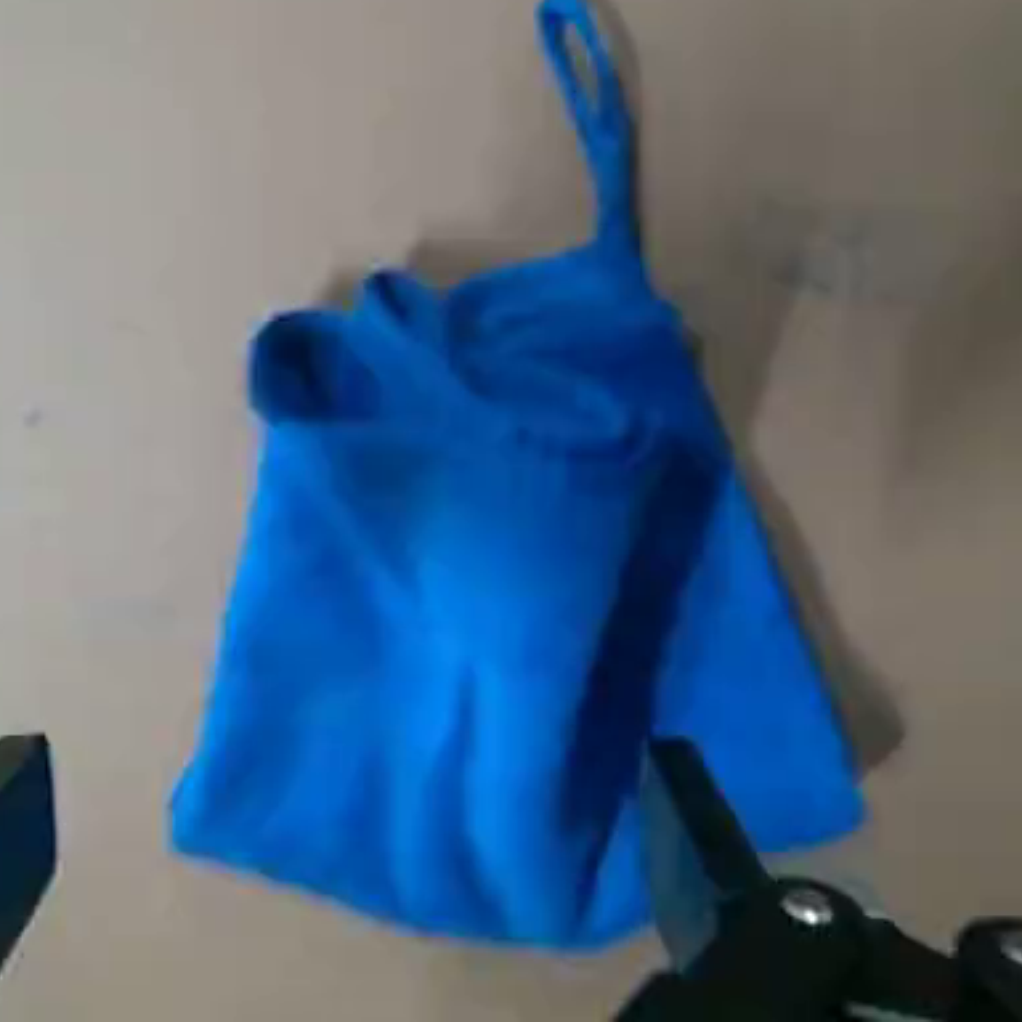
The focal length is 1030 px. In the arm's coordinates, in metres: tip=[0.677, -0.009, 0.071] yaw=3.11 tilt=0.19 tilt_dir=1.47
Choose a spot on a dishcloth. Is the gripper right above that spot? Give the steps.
Dishcloth: pixel (484, 625)
Where the gripper would land: (370, 585)
Gap right in the image ~ 0.022 m
Gap up in the image ~ -0.005 m
Image right, in the arm's axes = (cos(yaw), sin(yaw)) = (cos(3.11), sin(3.11)) = (-1.000, 0.032)
Image up, in the arm's axes = (-sin(yaw), cos(yaw)) = (-0.032, -1.000)
Move = gap right * image right + gap up * image up = 0.022 * (-1.000, 0.032) + (-0.005) * (-0.032, -1.000) = (-0.022, 0.006) m
Goal = tip + move = (0.677, -0.009) + (-0.022, 0.006) = (0.655, -0.003) m
Distance to move = sqrt((-0.022)**2 + 0.006**2) = 0.023 m
Lined up (within 0.02 m)? 0.023 >= 0.02, so no
